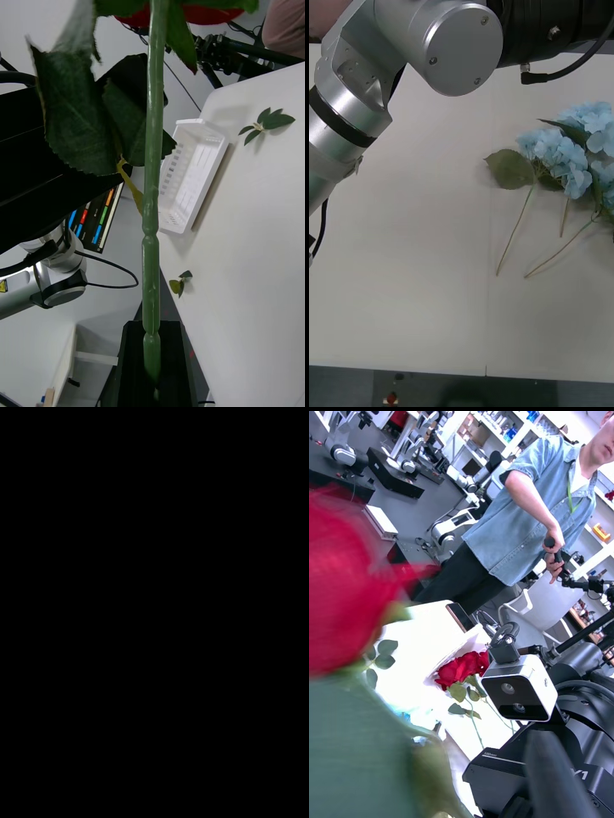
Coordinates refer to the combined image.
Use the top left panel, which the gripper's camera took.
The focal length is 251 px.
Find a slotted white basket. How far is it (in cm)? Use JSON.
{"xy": [190, 183], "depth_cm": 92.2}
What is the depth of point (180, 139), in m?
0.956
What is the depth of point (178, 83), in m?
2.299
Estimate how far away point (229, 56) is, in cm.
100.5
